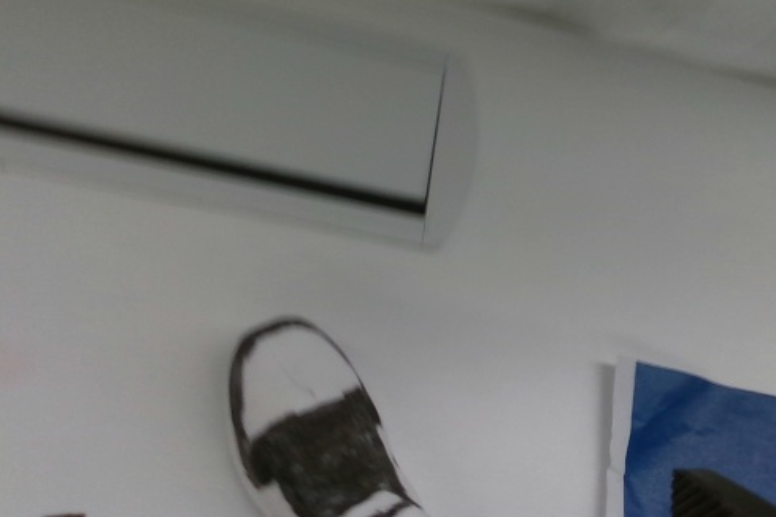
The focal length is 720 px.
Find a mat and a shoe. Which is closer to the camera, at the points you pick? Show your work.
Mat: pixel (775, 446), depth: about 34.0 cm
Shoe: pixel (307, 432), depth: about 28.3 cm
Depths: 28.3 < 34.0
Answer: shoe
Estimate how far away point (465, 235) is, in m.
0.35
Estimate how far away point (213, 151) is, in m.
0.34
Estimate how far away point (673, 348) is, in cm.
34.9
